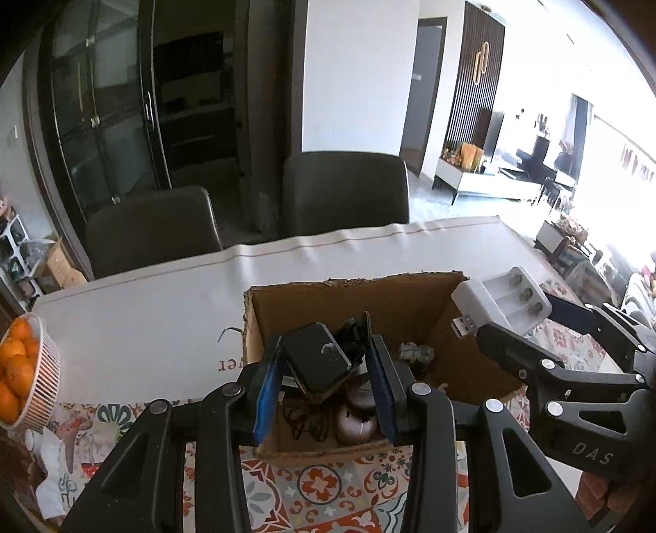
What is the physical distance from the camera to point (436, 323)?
315 mm

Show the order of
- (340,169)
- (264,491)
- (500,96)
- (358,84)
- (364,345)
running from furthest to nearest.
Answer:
(500,96), (358,84), (340,169), (264,491), (364,345)

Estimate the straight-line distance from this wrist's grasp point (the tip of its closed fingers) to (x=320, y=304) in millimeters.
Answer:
117

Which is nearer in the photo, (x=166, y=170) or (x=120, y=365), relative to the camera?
(x=120, y=365)

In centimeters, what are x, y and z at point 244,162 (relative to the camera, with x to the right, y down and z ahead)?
(-49.0, -70.1, 135.6)

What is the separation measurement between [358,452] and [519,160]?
432.1 centimetres

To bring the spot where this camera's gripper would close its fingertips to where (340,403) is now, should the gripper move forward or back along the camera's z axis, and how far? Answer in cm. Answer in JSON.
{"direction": "forward", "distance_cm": 13.0}

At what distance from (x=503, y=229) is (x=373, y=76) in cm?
99.3

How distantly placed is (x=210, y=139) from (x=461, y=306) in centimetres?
320.5

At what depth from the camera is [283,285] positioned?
0.23 metres

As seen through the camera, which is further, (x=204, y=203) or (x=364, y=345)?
(x=204, y=203)

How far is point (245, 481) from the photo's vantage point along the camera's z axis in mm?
213

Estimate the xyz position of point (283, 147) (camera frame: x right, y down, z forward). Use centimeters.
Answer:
(-23.5, -73.5, 126.2)

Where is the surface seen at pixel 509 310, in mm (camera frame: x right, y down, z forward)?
(119, 20, 131)

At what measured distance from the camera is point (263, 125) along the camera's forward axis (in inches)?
47.27

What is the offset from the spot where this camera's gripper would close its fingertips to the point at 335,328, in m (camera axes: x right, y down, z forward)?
(0.011, 0.021, 0.148)

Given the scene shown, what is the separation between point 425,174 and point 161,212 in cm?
291.6

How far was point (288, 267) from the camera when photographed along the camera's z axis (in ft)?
1.53

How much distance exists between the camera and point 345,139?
3.952 ft

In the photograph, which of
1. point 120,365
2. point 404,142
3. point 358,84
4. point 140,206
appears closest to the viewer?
point 120,365

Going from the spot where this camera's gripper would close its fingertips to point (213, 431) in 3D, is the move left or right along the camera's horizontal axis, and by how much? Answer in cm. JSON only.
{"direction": "left", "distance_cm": 3.1}

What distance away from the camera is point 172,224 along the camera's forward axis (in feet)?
1.53

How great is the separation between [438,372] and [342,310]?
0.586ft

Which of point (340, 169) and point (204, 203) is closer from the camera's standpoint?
point (204, 203)

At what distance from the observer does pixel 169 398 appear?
10.72 inches

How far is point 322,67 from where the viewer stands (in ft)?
2.89

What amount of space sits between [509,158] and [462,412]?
3.90 meters
